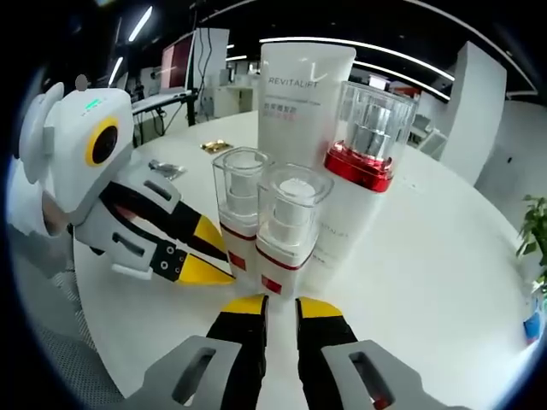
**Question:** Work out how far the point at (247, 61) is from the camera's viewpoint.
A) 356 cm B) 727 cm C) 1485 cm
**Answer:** A

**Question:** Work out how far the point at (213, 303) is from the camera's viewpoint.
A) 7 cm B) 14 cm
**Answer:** B

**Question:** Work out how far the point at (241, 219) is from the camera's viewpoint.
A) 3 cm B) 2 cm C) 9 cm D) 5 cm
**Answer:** C

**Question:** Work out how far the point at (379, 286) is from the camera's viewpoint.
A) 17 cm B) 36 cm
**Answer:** A

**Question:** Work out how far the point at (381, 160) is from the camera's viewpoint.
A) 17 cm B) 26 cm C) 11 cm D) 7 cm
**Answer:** D

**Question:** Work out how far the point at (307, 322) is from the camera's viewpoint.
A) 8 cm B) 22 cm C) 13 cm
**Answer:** A

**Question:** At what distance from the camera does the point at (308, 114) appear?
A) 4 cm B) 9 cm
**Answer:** B

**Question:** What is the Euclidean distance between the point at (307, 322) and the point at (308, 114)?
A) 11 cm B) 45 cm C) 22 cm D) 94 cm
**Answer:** A

